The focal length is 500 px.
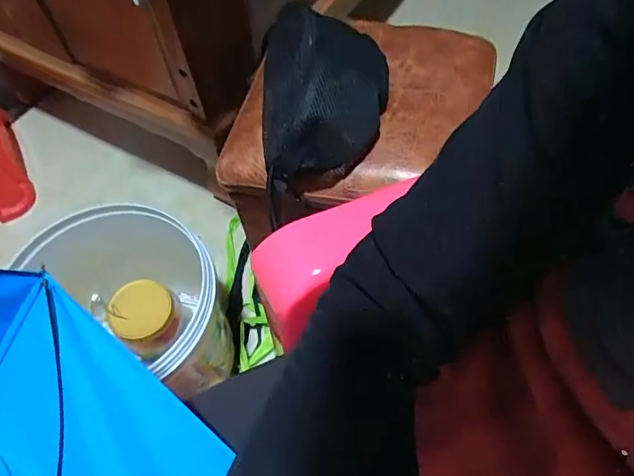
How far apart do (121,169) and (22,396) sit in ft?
2.557

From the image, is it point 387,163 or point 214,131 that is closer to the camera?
point 387,163

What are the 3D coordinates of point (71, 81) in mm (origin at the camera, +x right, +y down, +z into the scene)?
(-406, -258, 850)

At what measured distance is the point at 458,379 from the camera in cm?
25.1

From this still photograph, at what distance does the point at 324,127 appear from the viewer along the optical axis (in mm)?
536

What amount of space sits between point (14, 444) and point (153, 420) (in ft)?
0.279

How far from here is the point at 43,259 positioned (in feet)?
2.290

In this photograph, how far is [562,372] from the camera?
0.725 feet

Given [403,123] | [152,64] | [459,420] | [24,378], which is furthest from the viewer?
[152,64]

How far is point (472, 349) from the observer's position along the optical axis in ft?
0.809

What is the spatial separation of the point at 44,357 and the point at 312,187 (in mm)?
333

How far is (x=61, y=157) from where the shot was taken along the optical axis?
103.7 centimetres

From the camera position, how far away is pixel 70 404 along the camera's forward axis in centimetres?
31.0

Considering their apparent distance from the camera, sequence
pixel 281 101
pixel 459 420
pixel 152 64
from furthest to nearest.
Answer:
pixel 152 64
pixel 281 101
pixel 459 420

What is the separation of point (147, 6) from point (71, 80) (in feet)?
1.133

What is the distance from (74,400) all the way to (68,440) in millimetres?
26

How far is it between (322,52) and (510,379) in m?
0.433

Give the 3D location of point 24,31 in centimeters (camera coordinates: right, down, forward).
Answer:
(-48.8, -34.5, 86.5)

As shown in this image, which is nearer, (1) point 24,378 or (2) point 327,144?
(1) point 24,378

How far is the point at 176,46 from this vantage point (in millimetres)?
633

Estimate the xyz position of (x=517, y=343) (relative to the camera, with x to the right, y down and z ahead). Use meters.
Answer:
(0.098, 0.051, 0.236)

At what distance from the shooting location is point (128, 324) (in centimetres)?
68.9
